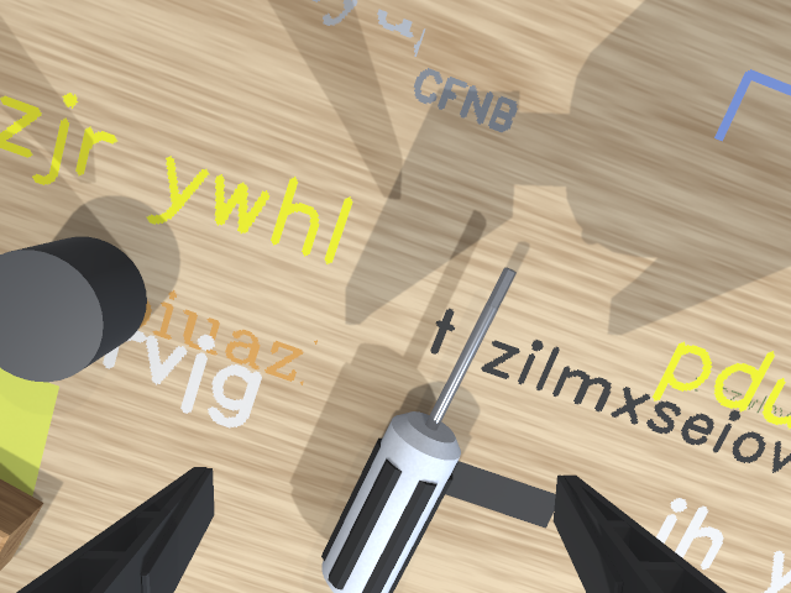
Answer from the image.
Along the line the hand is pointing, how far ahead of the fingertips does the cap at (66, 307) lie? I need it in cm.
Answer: 3.0 centimeters
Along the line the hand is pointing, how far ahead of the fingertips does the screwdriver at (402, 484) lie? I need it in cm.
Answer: 3.2 centimeters
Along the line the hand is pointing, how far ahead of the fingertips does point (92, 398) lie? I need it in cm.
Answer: 5.5 centimeters
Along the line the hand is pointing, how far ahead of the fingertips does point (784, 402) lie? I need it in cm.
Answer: 5.0 centimeters
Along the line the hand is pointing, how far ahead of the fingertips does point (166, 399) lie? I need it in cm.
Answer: 5.4 centimeters
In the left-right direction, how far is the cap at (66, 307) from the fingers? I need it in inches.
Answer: left 2.9 inches
